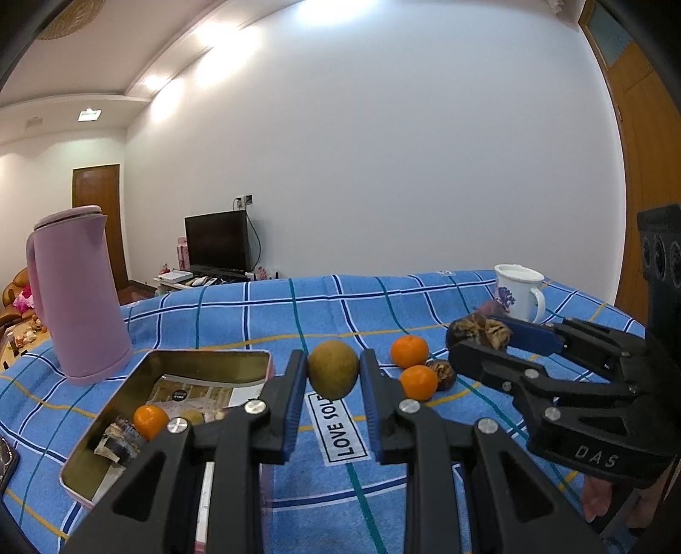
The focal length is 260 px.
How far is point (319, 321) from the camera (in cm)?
38.8
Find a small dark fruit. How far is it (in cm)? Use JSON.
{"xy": [443, 373], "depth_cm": 25.0}
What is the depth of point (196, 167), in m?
1.94
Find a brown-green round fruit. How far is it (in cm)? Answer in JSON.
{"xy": [333, 369], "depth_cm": 11.4}
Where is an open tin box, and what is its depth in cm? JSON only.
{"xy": [128, 384], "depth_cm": 18.0}
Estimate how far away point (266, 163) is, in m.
1.60
